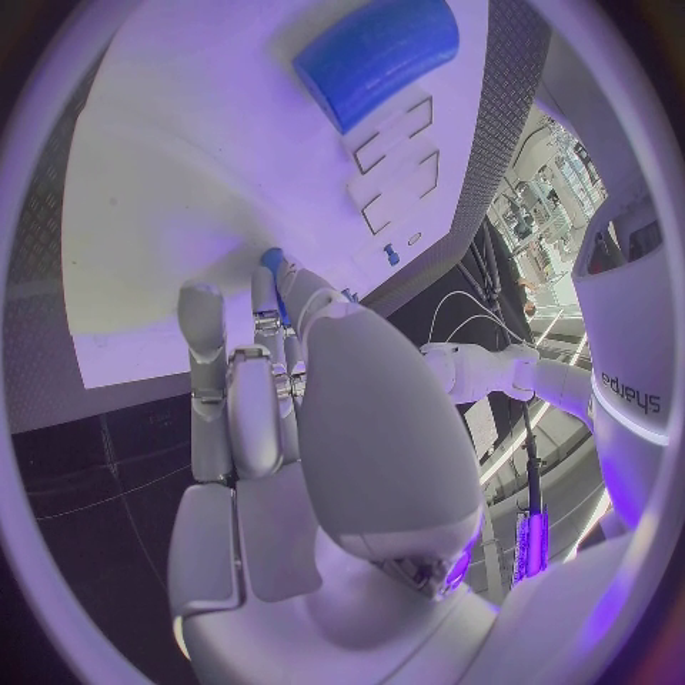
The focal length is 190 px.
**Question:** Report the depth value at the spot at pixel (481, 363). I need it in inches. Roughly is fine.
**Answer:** 13in

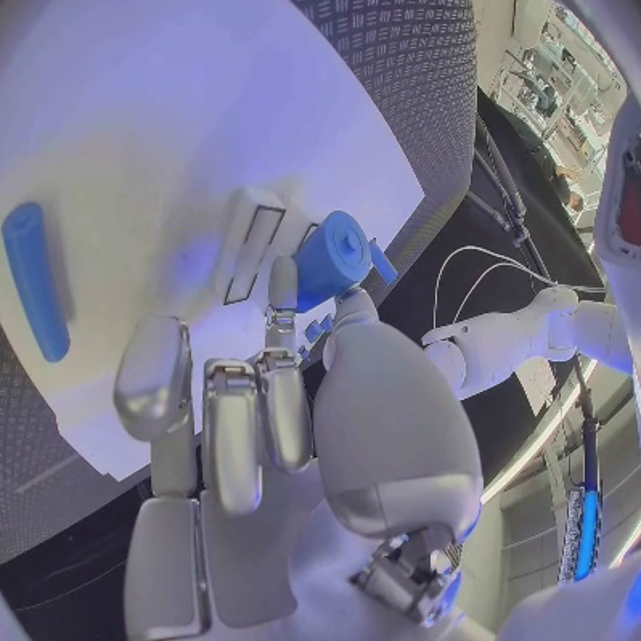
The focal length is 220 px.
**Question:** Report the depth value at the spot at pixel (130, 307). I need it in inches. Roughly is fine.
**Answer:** 3in

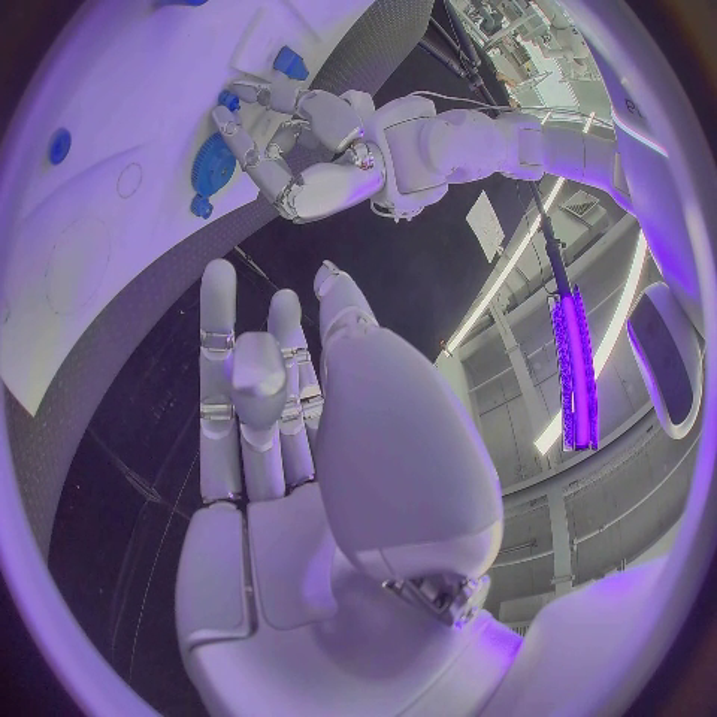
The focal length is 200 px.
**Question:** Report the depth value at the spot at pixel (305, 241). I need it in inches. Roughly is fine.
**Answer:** 33in

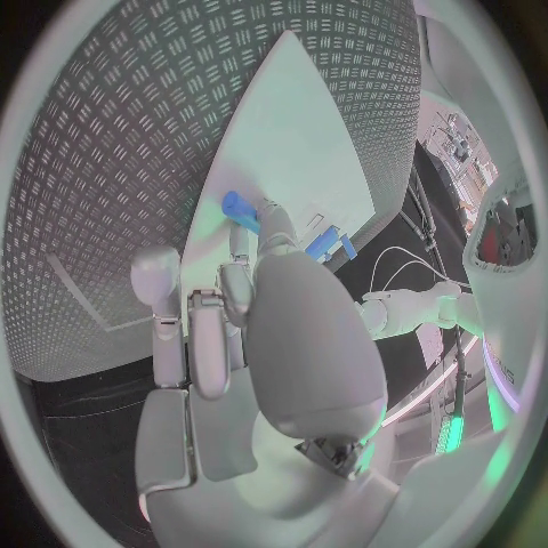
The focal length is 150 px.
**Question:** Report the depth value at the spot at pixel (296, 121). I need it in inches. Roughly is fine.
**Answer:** 3in

